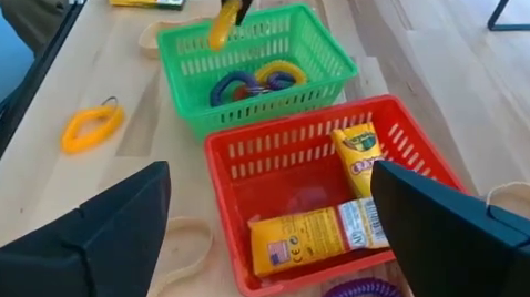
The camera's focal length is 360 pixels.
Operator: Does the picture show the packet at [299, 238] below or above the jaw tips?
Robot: In the picture, the packet at [299, 238] is below the jaw tips.
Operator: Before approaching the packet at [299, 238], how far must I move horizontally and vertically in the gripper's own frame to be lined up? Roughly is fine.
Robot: The sideways and vertical offset from the gripper's axis to the packet at [299, 238] is 3 cm right and 10 cm down.
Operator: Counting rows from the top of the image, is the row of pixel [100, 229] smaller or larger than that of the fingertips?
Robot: The row number is larger for pixel [100, 229].
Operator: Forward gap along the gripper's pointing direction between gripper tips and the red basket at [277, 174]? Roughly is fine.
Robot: Projected onto the approach axis, the distance from the fingertips to the red basket at [277, 174] comes to 16 cm.
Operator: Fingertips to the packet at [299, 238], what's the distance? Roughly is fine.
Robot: The Euclidean distance from the gripper fingertips to the packet at [299, 238] is 14 cm.
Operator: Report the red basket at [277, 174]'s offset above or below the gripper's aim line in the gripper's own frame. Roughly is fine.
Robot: The TCP, moving up or down in the end effector's frame to center on the red basket at [277, 174], needs to go 10 cm down.
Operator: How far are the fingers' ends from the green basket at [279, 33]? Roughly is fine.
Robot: The separation between the fingertips and the green basket at [279, 33] measures 28 cm.
